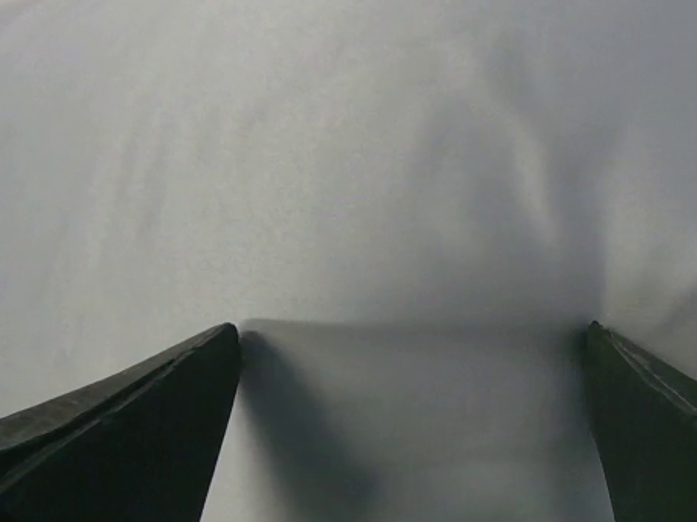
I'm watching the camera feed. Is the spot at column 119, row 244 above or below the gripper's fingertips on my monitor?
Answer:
above
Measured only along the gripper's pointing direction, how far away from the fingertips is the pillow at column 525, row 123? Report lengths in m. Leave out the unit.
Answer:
0.045
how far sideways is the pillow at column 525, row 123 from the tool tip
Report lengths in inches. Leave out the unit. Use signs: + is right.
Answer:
1.2
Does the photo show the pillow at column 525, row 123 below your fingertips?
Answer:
no
